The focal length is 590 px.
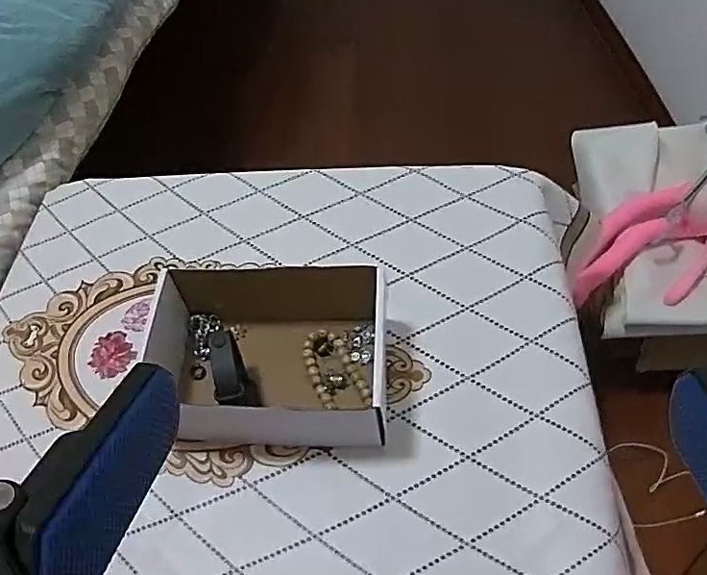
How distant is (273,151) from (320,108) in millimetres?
187

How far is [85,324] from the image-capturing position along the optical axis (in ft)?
1.747

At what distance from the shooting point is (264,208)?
602 millimetres

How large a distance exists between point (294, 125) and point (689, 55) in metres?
0.926

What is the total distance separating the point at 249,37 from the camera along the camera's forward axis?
165.5cm

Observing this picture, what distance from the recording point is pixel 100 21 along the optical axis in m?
0.770

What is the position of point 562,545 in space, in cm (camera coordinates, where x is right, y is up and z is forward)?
(14.1, -18.9, 37.6)

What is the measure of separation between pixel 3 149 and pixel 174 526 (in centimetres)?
51.3

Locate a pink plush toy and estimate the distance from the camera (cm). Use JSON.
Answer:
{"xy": [705, 210], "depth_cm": 79.5}

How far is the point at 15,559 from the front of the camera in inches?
2.59

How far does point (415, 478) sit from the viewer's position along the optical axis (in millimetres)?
424

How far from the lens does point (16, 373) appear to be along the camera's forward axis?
50.2 cm

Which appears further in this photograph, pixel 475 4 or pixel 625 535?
pixel 475 4

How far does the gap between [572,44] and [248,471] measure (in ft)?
5.060

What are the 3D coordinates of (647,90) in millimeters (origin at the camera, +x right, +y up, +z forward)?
(720, 470, 1267)

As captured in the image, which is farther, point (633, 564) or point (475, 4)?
point (475, 4)

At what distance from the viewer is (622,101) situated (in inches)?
53.42

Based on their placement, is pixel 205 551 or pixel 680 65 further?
pixel 680 65
